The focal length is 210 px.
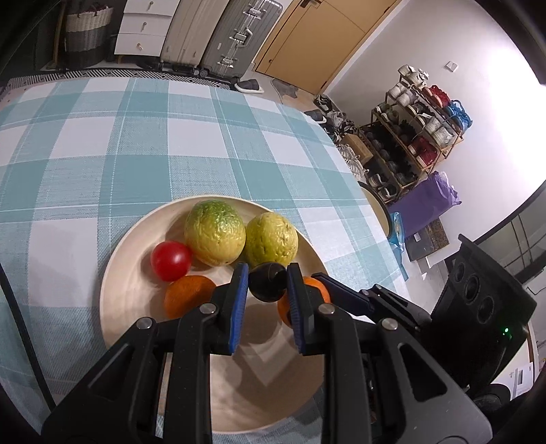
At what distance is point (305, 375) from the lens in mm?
142

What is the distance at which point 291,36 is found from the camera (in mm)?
1459

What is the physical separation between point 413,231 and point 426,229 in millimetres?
128

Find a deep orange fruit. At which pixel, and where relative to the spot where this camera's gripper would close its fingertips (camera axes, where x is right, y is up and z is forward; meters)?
[187,299], offset (-0.049, -0.017, -0.016)

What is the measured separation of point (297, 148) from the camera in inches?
13.66

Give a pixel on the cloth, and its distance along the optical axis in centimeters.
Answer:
[191,144], 23.3 centimeters

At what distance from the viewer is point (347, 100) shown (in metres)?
1.968

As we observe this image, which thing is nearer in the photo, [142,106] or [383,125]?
[142,106]

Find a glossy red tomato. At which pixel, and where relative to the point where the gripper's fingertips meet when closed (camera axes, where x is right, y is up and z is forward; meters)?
[170, 260], offset (-0.064, 0.004, -0.004)

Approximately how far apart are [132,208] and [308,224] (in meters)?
0.199

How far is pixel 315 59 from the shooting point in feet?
5.738

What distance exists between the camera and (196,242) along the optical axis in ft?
0.453

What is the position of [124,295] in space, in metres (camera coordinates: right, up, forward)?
(-0.100, -0.057, 0.114)

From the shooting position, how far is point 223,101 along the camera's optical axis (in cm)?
31.9

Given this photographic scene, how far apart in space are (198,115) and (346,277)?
0.986 feet

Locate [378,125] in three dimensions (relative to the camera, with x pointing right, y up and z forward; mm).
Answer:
(953, 756, 1512)

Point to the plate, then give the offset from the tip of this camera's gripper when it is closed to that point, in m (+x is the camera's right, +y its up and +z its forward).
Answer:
(122, 273), offset (-0.101, -0.006, -0.014)

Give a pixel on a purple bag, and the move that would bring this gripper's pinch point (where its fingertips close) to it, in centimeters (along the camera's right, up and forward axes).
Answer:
(425, 200), offset (106.0, 12.2, 99.7)

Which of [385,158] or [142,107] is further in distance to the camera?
[385,158]

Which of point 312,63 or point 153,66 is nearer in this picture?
point 153,66

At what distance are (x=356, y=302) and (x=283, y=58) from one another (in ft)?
7.344

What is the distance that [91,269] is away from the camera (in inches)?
4.55

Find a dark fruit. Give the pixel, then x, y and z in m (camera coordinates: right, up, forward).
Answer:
[267, 281], at (0.000, -0.040, 0.121)
